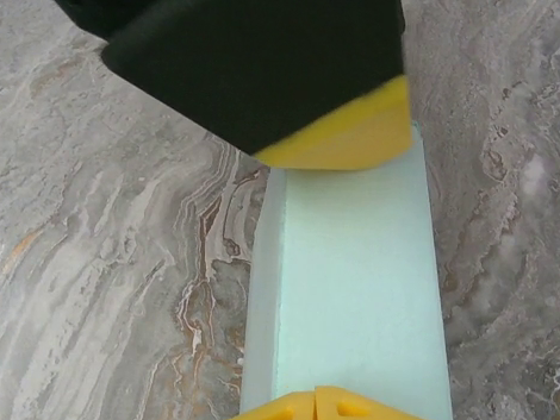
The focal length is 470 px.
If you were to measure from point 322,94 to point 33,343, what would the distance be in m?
0.17

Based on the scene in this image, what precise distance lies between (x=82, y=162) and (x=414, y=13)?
0.24 metres

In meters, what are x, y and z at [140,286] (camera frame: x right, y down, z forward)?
(-0.061, 0.034, 0.207)

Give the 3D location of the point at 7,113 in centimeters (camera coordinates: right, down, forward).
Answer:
(-13.4, -4.7, 24.0)

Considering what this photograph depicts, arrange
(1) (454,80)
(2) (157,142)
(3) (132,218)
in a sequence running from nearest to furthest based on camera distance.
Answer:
(3) (132,218) → (2) (157,142) → (1) (454,80)

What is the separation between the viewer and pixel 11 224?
0.697 feet

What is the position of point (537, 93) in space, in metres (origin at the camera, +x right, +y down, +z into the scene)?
(0.176, -0.080, 0.309)

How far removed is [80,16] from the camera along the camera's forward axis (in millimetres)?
92

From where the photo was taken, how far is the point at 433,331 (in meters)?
0.11

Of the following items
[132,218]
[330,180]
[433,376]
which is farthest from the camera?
[132,218]

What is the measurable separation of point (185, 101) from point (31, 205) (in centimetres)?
15.9

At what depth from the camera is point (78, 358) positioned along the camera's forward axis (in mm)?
189

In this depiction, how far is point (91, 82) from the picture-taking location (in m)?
0.26

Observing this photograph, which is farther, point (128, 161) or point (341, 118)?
point (128, 161)

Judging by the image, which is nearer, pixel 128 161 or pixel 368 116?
pixel 368 116

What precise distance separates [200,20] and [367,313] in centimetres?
7.1

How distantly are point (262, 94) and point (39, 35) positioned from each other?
9.13 inches

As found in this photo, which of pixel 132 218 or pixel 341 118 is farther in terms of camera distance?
pixel 132 218

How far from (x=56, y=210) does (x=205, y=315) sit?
8.5 cm

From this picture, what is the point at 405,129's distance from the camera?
0.10 metres

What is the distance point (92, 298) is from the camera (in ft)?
0.66

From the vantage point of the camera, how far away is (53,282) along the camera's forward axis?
203 mm

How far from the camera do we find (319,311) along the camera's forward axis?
0.11 m
